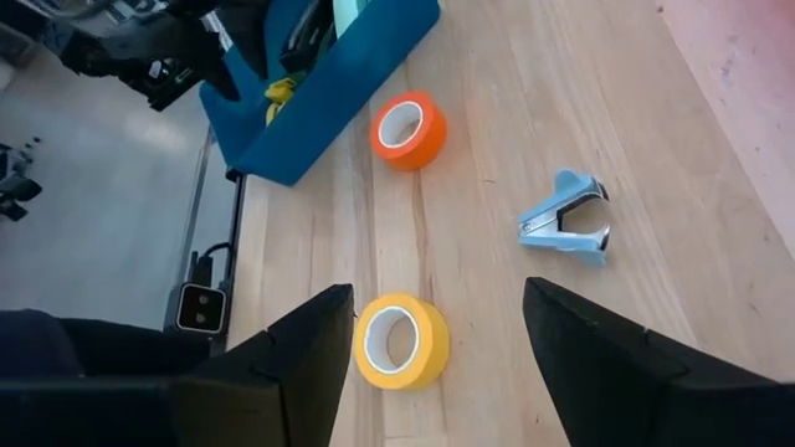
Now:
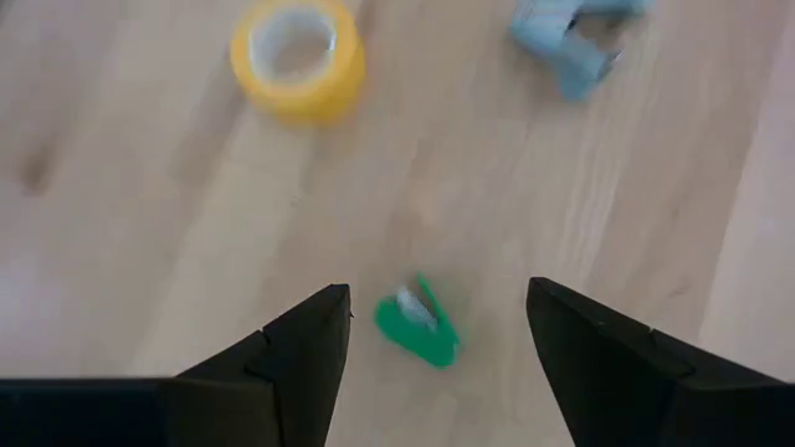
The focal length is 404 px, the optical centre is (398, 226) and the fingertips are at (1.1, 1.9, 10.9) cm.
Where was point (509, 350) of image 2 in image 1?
out of view
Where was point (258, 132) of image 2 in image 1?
[399, 406]
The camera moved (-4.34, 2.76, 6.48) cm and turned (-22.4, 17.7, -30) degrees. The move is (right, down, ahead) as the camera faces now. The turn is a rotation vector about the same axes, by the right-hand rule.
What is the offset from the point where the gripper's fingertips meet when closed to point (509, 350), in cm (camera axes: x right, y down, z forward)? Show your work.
Match in image 1: out of view, so can't triangulate
Depth ≈ 17.6 cm
Right of the camera = (x - centre x) * depth / focal length = (509 - 398) * 17.6 / 404 = 4.8 cm
Down from the camera = (y - centre y) * depth / focal length = (350 - 226) * 17.6 / 404 = 5.4 cm
Offset = (right, down, depth) - fingertips = (4.8, 5.4, 17.6) - (1.1, 1.9, 10.9) = (3.7, 3.5, 6.7) cm
Between the fingers? no
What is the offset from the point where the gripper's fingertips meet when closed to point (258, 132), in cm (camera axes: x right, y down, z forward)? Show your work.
Match in image 1: (399, 406)
Lens distortion: small
Corrected for the turn = (399, 406) rotated by (22.4, -17.7, 30) degrees = (229, 194)
Parallax in y = 194 - 132 = 62 px
Pixels from centre = 194 - 226 = -32 px
Depth = (focal length * move down - pixels from centre * move ahead) / parallax = (404 * 2.76 - (-32) * 6.48) / 62 = (1115.04 - (-207.36)) / 62 = 1322.4 / 62 = 21.3 cm
Right of the camera = (x - centre x) * depth / focal length = (258 - 398) * 21.3 / 404 = -7.4 cm
Down from the camera = (y - centre y) * depth / focal length = (132 - 226) * 21.3 / 404 = -5.0 cm
Offset = (right, down, depth) - fingertips = (-7.4, -5.0, 21.3) - (1.1, 1.9, 10.9) = (-8.5, -6.9, 10.4) cm
Between the fingers? no
